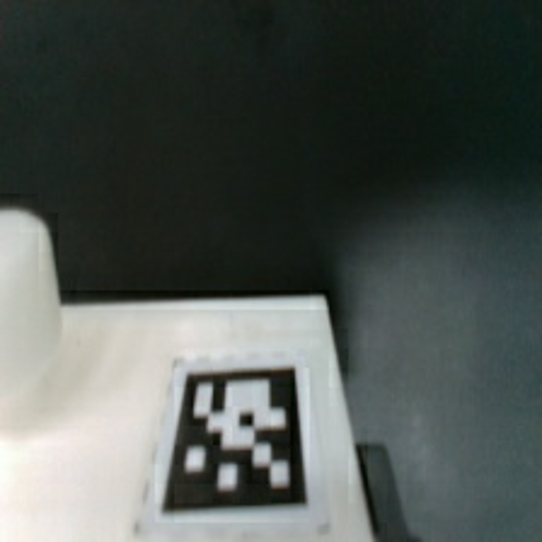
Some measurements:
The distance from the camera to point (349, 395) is ninety-six millimetres.
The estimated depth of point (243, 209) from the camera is eighty-five millimetres.
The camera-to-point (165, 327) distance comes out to seventy-nine millimetres.
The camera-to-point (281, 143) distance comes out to eighty-two millimetres.
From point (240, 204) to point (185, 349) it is twenty-two millimetres.
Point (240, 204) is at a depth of eighty-five millimetres.
